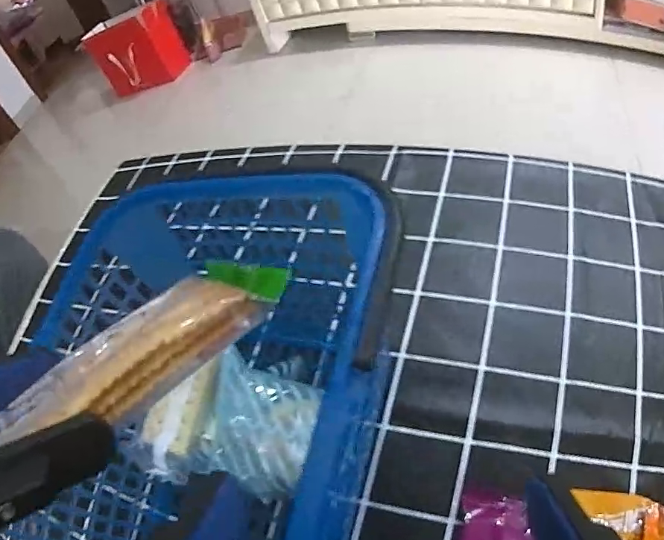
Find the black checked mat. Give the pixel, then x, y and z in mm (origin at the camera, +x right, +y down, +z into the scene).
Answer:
[606,298], at (182, 13, 266)

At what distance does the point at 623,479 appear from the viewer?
0.198 metres

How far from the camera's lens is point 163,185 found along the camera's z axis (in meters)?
0.241

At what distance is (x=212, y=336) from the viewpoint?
127 mm

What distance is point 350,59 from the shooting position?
1.418 meters

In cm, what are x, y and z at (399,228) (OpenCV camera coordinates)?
(2.6, -1.7, 17.9)

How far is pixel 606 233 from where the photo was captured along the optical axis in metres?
0.295

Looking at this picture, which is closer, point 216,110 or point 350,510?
point 350,510

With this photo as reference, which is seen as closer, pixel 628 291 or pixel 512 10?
pixel 628 291

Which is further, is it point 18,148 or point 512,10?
point 18,148

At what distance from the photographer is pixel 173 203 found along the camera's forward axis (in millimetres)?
256

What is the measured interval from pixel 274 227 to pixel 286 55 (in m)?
1.446

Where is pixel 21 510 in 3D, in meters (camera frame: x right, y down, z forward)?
(-0.079, 0.053, 0.081)

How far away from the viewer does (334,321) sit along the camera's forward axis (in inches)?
12.09

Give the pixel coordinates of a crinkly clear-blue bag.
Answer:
(263, 425)

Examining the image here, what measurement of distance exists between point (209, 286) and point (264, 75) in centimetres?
155.9

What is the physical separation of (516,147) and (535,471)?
0.927m

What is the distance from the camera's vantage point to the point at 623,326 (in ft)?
0.824

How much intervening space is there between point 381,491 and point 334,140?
40.95 inches
